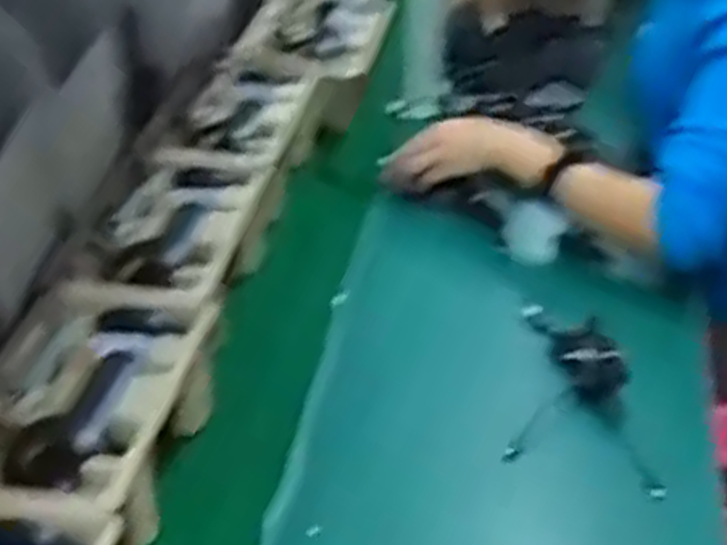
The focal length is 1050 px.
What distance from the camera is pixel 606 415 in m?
0.866

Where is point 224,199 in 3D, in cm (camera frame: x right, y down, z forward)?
(-13.2, -7.0, 102.0)

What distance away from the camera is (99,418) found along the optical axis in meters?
0.792

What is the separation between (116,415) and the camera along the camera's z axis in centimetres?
77.7

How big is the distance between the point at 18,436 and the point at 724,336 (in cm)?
81.0

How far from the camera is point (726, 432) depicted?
125.2cm

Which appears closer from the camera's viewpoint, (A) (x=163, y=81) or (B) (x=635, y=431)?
(B) (x=635, y=431)

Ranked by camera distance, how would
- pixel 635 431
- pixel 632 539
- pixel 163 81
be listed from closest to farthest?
pixel 632 539 → pixel 635 431 → pixel 163 81

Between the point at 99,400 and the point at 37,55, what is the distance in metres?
0.311

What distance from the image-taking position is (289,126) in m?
1.093

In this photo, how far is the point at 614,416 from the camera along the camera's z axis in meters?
0.865

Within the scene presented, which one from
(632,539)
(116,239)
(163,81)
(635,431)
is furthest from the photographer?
(163,81)

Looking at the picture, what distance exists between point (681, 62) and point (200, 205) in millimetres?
505

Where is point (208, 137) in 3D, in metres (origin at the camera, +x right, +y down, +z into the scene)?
(-0.156, -0.136, 1.075)

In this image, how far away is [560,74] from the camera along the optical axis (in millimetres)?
1489

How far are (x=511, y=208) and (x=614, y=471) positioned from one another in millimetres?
392

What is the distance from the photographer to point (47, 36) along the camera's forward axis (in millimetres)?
924

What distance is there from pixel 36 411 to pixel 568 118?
2.324ft

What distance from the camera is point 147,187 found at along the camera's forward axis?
1.041 meters

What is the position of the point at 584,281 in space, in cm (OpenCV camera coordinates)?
(21.6, 0.9, 101.8)

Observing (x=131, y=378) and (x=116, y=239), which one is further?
(x=116, y=239)

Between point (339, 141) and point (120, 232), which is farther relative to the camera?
point (339, 141)

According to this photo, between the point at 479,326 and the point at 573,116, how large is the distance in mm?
385
